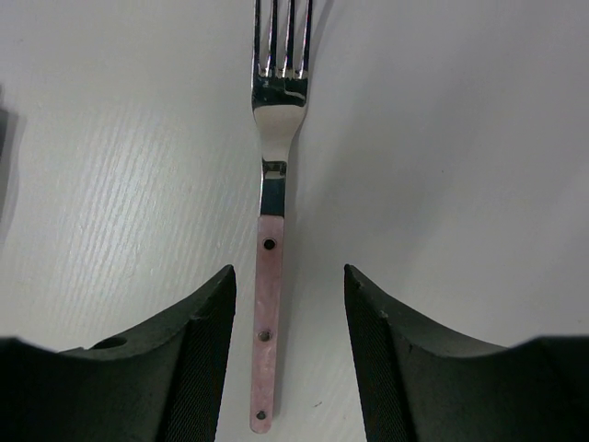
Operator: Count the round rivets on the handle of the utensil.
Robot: Three rivets
Operator: Does the camera see the spot at [123, 353] from a shorter distance than the spot at [270, 19]? Yes or no?
Robot: yes
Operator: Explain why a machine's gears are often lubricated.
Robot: Lubrication reduces friction and wear between the gear teeth.
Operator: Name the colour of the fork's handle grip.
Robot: Pink
Operator: Using depth, how far is the fork at [273, 267] from the spot at [123, 353] (mm)?
Robot: About 96 mm, straight-line.
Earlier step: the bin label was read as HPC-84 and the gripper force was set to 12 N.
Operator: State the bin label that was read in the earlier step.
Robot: HPC-84
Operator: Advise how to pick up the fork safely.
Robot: Grip it by the handle, away from the tines
